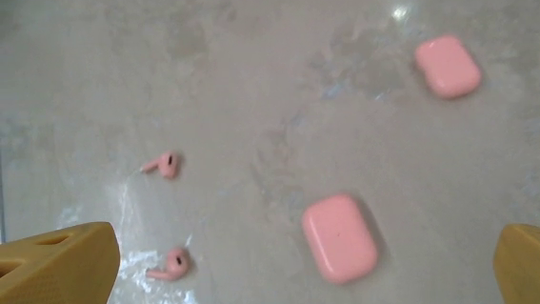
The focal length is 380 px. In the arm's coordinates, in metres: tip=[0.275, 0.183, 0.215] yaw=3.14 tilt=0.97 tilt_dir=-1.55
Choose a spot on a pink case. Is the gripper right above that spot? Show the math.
Pink case: at (337, 233)
Spot straight below the gripper: (315, 287)
Error right in the picture ≈ 0.017 m
Error up in the picture ≈ 0.035 m
Picture right, in the arm's axes = (cos(yaw), sin(yaw)) = (cos(3.14), sin(3.14)) = (-1.000, 0.002)
Picture up, in the arm's axes = (-sin(yaw), cos(yaw)) = (-0.002, -1.000)
Move = error right × picture right + error up × picture up = 0.017 × (-1.000, 0.002) + 0.035 × (-0.002, -1.000) = (-0.017, -0.035) m
New position = tip + move = (0.275, 0.183) + (-0.017, -0.035) = (0.258, 0.148) m
Length of the move = √((-0.017)² + (-0.035)²) = 0.039 m
Lined up (within 0.02 m)? 0.039 ≥ 0.02, so no
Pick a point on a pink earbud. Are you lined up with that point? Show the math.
Pink earbud: at (178, 260)
Spot straight below the gripper: (315, 287)
Error right in the picture ≈ -0.104 m
Error up in the picture ≈ 0.018 m
Picture right, in the arm's axes = (cos(yaw), sin(yaw)) = (cos(3.14), sin(3.14)) = (-1.000, 0.002)
Picture up, in the arm's axes = (-sin(yaw), cos(yaw)) = (-0.002, -1.000)
Move = error right × picture right + error up × picture up = -0.104 × (-1.000, 0.002) + 0.018 × (-0.002, -1.000) = (0.104, -0.018) m
New position = tip + move = (0.275, 0.183) + (0.104, -0.018) = (0.379, 0.165) m
Length of the move = √(0.104² + (-0.018)²) = 0.106 m
Lined up (within 0.02 m)? 0.106 ≥ 0.02, so no
